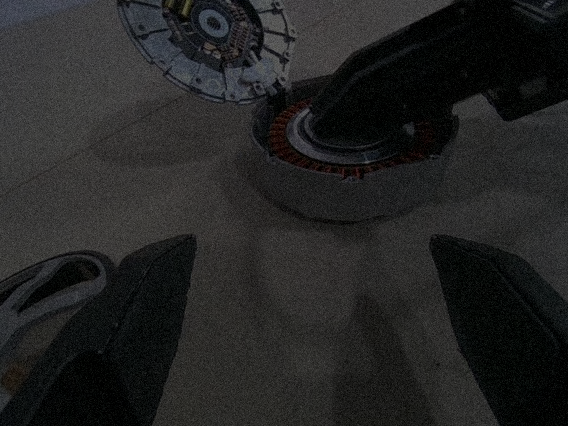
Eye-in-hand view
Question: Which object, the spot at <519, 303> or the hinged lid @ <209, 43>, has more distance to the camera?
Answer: the hinged lid @ <209, 43>

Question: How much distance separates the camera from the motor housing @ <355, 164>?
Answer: 139 mm

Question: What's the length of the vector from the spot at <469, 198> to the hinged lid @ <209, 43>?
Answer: 139 mm

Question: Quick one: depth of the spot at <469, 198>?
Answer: 161 mm

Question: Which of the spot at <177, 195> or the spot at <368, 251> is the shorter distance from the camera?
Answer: the spot at <368, 251>

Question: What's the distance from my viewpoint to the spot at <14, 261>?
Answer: 157 mm

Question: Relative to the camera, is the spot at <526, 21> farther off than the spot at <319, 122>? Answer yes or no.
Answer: no

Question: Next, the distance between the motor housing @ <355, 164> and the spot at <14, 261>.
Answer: 158 mm

